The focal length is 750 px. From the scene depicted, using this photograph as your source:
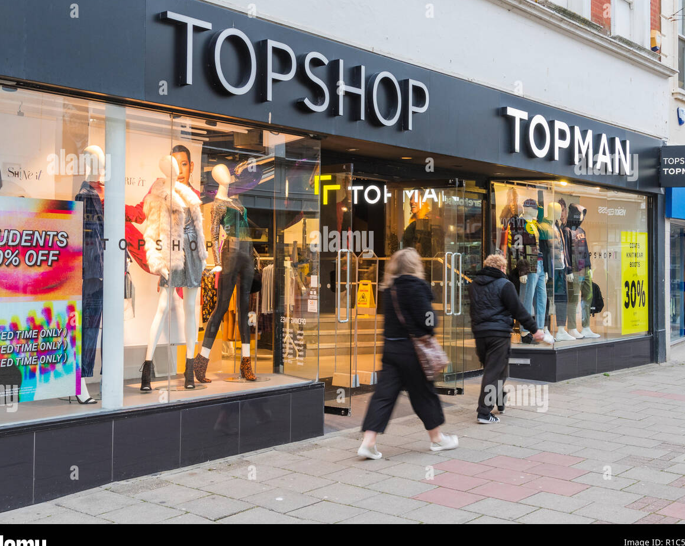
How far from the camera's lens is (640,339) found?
43.7 ft

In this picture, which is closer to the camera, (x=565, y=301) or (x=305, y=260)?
(x=305, y=260)

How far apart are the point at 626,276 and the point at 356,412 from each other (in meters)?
6.96

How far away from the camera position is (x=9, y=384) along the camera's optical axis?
5395 millimetres

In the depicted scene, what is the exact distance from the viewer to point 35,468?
5183 mm

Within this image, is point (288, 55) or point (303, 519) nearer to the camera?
point (303, 519)

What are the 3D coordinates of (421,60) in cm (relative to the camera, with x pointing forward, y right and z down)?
(883, 93, -250)

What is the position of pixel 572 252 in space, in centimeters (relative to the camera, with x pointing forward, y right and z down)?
(1242, 380, -34)

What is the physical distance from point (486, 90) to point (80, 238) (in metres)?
5.98

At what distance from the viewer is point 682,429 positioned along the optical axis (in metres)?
8.02

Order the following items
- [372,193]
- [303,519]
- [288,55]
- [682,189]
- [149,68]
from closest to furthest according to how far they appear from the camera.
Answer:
[303,519] → [149,68] → [288,55] → [372,193] → [682,189]

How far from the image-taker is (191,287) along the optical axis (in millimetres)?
7018

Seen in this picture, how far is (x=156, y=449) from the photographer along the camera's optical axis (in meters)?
5.98

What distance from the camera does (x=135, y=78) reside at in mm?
5793

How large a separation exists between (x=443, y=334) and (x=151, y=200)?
4.69 metres

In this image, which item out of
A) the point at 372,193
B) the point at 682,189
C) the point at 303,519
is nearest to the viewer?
the point at 303,519

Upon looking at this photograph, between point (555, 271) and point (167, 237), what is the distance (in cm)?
731

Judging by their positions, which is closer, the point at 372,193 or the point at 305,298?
the point at 305,298

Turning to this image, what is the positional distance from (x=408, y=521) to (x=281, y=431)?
2.30 meters

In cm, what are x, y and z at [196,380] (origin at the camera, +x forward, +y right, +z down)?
(687, -133, 98)

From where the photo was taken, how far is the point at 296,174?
25.2ft

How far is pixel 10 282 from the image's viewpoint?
540 cm

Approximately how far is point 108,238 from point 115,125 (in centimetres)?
90
